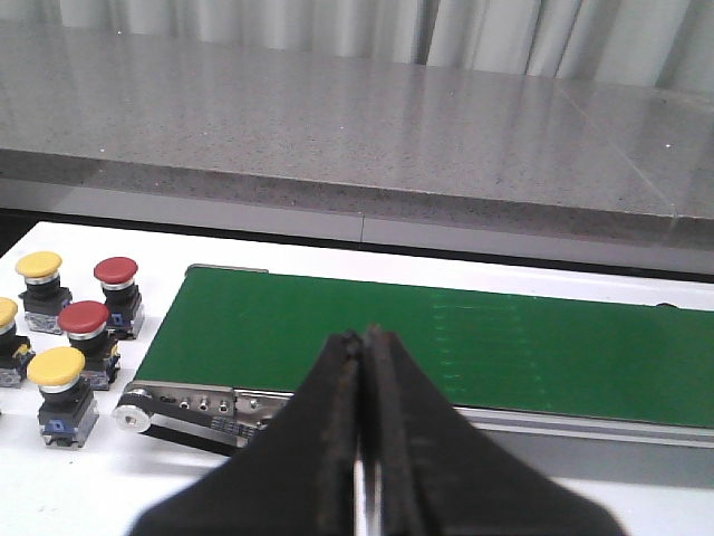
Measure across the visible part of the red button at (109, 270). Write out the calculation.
Real span ≈ 3.7 cm
Opposite edges: (94, 270), (136, 270)
Apparent span = 136 - 94 = 42 px
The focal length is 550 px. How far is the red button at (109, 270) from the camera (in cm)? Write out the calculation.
Distance = focal length · real span / apparent span = 550 · 3.7 / 42 = 48.5 cm
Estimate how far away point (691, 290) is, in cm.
69.0
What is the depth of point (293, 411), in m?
0.084
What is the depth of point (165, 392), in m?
0.404
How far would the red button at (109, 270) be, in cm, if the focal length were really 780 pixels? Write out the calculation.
Distance = focal length · real span / apparent span = 780 · 3.7 / 42 = 68.7 cm
